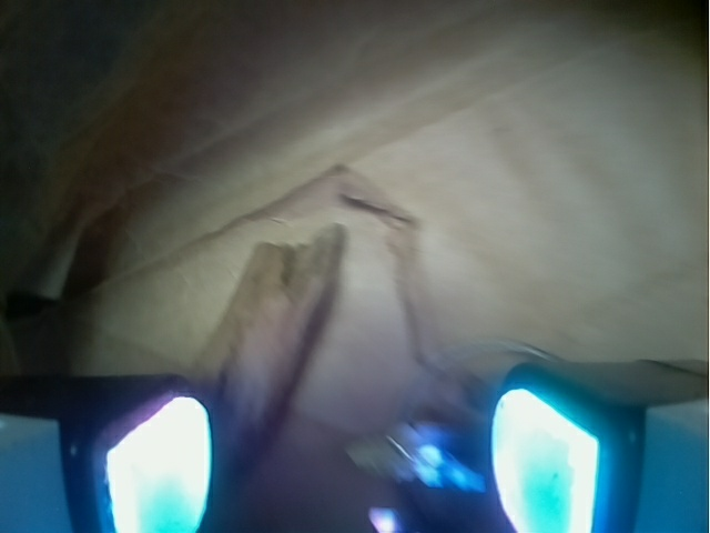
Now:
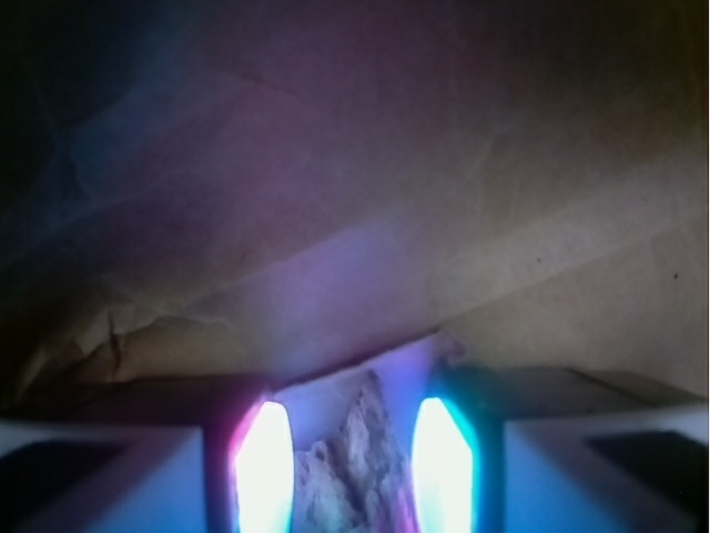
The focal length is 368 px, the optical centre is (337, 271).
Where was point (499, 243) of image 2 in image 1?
[284, 156]
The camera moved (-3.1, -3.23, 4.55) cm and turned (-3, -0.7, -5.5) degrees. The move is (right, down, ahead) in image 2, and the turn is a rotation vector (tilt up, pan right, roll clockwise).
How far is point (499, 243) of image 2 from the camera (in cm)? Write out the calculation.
Same point in image 1: (284, 156)
Lens distortion: small
Corrected for the turn = (284, 156) rotated by (3, 0.7, 5.5) degrees = (300, 130)
Disparity in x = 300 − 499 = -199 px
Pixels from centre = 300 − 337 = -37 px
Depth = (focal length × move right − pixels from centre × move ahead) ÷ disparity = (368 × (-3.1) − (-37) × 4.55) ÷ (-199) = (-1140.8 − (-168.35)) ÷ (-199) = -972.45 ÷ (-199) = 4.9 cm
